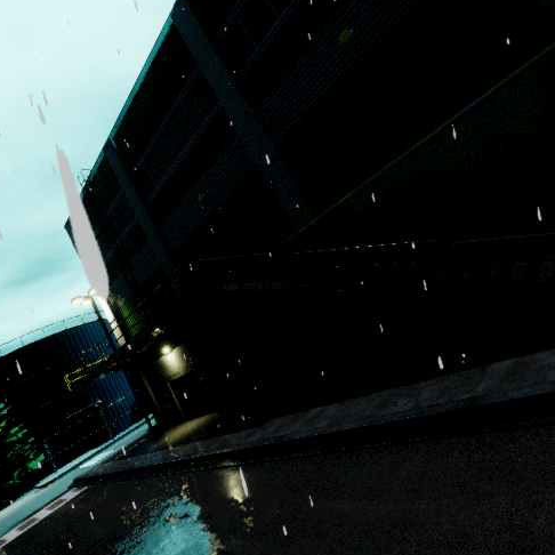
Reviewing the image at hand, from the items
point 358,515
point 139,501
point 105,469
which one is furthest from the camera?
point 105,469

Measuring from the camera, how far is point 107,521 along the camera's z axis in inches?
456

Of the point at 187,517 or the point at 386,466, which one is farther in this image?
the point at 187,517

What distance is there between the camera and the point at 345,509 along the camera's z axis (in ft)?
19.8

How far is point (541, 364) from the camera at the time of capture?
676 centimetres

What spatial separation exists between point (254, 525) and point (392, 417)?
10.9 ft

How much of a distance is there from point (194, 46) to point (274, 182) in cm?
619

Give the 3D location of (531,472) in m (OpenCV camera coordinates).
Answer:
(3.07, 2.36, 4.93)

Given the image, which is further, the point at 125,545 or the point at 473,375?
the point at 125,545

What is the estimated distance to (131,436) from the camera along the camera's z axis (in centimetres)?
3014

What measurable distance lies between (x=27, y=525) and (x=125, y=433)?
1570 cm

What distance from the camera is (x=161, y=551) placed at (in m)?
7.79

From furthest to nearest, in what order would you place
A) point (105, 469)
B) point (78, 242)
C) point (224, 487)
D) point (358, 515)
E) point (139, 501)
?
point (105, 469)
point (139, 501)
point (224, 487)
point (358, 515)
point (78, 242)

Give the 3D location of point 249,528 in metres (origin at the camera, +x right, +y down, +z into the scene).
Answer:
(-0.56, 4.57, 6.93)

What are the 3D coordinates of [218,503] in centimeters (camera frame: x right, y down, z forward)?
(-143, 520, 868)

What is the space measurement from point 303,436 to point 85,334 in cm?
3695

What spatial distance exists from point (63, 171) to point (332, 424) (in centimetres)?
946

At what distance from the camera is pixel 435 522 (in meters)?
4.89

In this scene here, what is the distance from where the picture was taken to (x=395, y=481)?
6.12 meters

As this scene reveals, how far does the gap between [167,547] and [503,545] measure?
6.62 meters

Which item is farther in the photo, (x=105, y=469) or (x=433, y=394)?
(x=105, y=469)

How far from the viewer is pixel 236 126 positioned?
1302 centimetres

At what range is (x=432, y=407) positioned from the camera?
7222 mm
